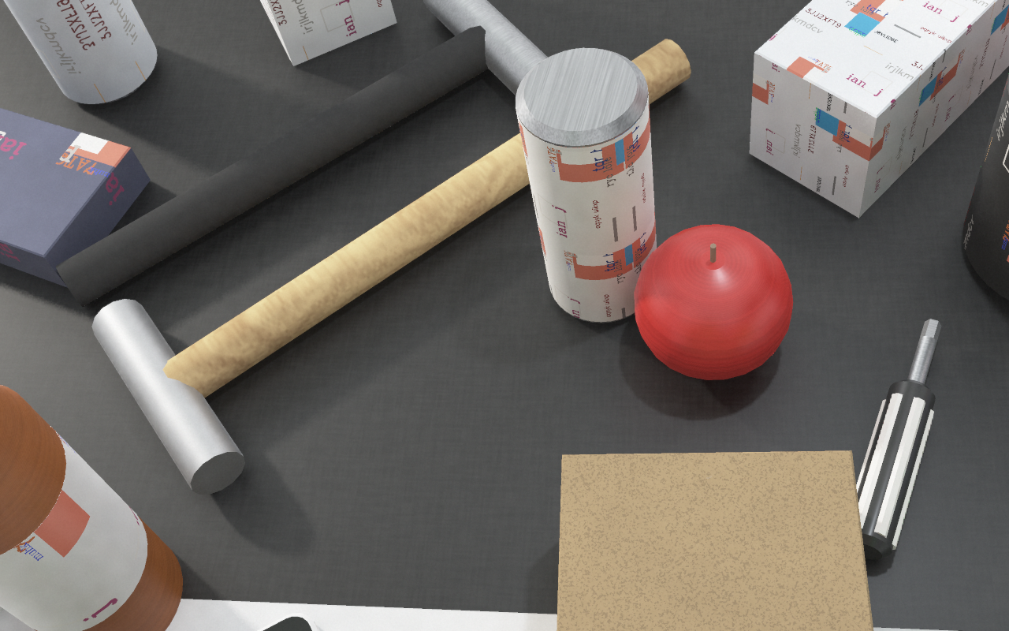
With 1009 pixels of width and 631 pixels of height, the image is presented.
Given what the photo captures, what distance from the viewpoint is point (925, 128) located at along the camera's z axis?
0.57 metres

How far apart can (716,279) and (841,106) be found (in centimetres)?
10.7

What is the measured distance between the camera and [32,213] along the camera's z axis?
61.4 cm

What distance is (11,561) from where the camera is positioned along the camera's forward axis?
1.351 feet

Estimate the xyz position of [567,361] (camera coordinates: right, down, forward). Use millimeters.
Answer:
(30, 22, 552)

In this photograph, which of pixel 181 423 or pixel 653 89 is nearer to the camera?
pixel 181 423

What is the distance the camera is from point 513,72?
63.0 centimetres

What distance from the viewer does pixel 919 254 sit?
1.827 feet

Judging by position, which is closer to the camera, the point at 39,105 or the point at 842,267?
the point at 842,267

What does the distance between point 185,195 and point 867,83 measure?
34.2cm

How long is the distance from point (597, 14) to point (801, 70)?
0.578 feet

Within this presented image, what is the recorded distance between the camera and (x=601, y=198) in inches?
18.86

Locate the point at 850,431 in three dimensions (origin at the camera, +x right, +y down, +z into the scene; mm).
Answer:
(151, 51, 512)

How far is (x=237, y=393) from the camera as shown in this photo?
568mm

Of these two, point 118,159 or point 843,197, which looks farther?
point 118,159

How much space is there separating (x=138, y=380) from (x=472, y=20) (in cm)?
26.9

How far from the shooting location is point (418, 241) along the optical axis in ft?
1.91
